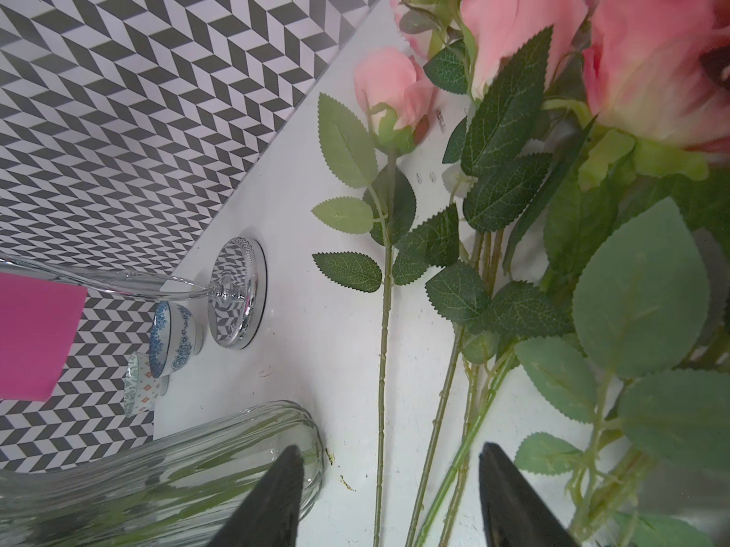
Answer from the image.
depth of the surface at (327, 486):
26 cm.
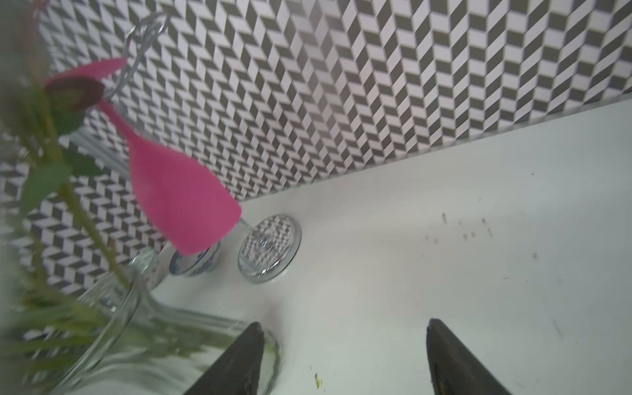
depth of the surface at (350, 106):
42 cm.
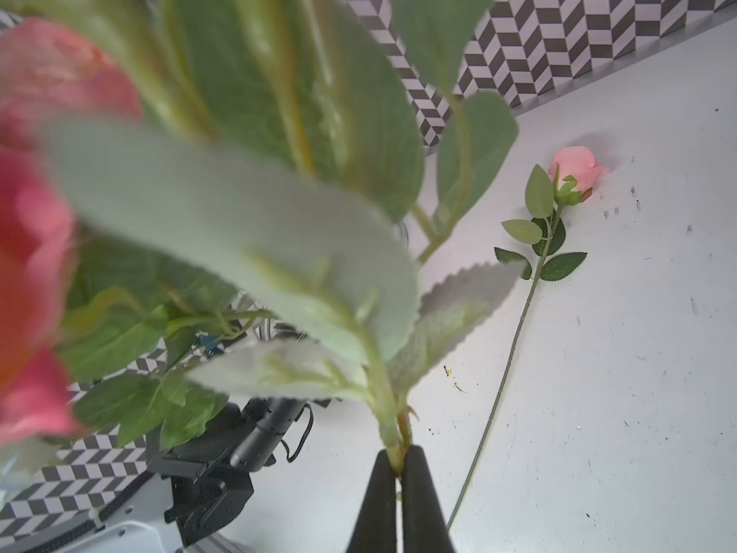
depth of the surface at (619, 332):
32 cm.
